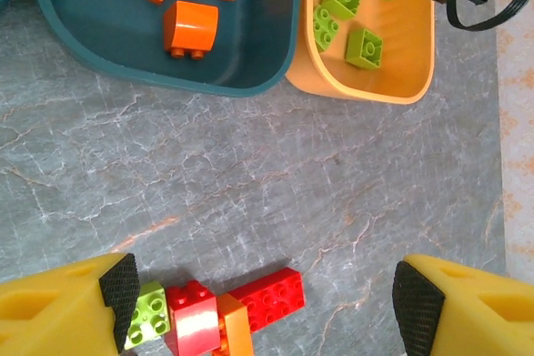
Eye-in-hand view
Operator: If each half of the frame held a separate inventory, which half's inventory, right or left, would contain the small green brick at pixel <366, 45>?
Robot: right
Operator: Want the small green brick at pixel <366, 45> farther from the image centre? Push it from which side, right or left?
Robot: left
